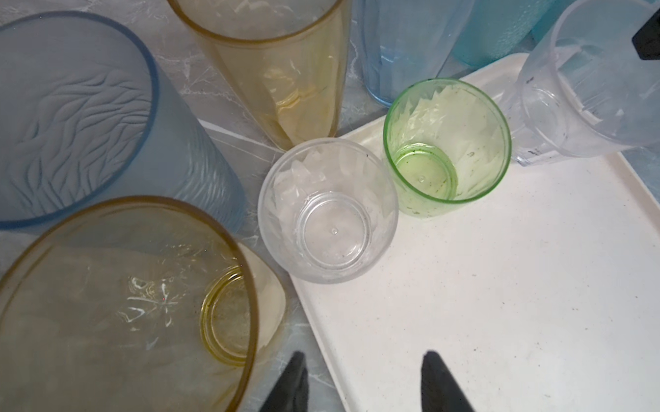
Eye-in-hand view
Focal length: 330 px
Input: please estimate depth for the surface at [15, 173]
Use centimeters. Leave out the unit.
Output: 16.1
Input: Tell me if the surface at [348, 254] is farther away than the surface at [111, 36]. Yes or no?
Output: yes
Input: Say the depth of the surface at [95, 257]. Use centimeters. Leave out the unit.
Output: 13.3
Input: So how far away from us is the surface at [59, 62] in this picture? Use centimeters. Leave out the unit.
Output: 15.7
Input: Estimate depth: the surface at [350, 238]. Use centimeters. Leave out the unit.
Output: 24.8
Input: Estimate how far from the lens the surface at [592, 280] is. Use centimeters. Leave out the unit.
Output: 22.9
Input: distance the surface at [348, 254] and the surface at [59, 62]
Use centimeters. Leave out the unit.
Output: 18.4
